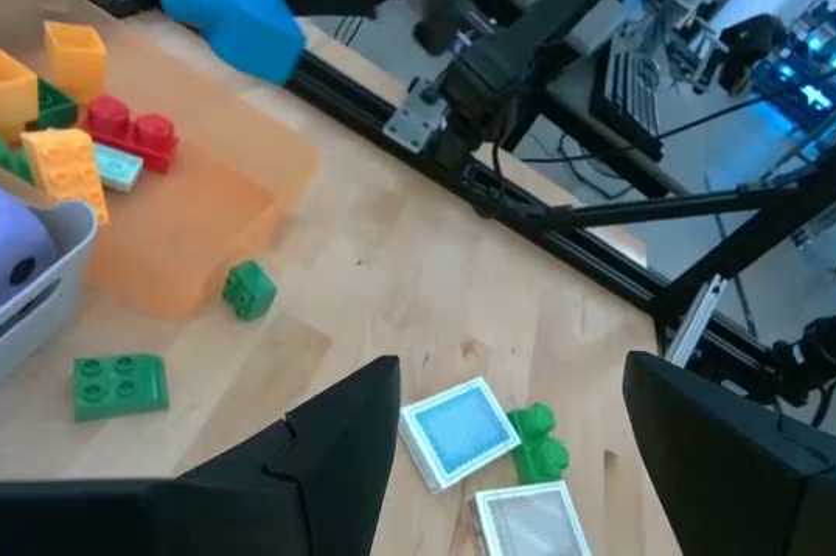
In this photo, which way should my eyes move to go from the purple die near [10, 247] to the white card pack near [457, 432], left or right?
Answer: right
Would a depth camera at this viewpoint give the purple die near [10, 247] a lesser depth reading than the white card pack?
Answer: yes
From the camera, which is not to the right of the other, the white card pack or the purple die near [10, 247]?
Answer: the purple die
In standard image coordinates, where y grows downward, which of the green block near [120, 382] or the purple die near [10, 247] has the larger y value?
Answer: the green block
With the camera's rightward direction counted as positive, is the sideways correction the gripper needs to line up with the green block near [120, 382] positive or negative?
Answer: negative
Suppose you stand behind the camera facing the same way. Which shoulder, left or right, is the green block near [120, 382] farther from?
Answer: right
